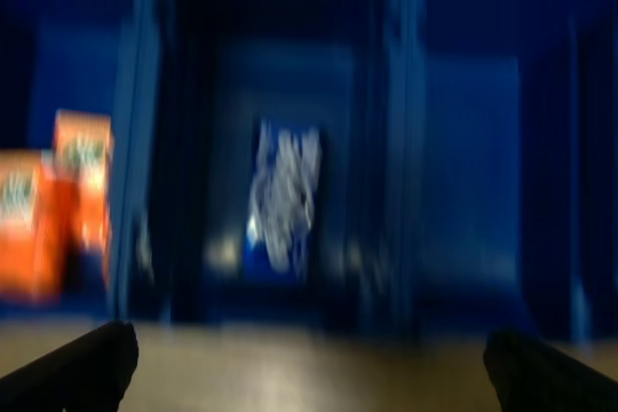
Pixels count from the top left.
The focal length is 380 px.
Q: Are my fingertips within 15 centimetres of the blue candy near column 284, row 197? (yes/no)
A: Yes.
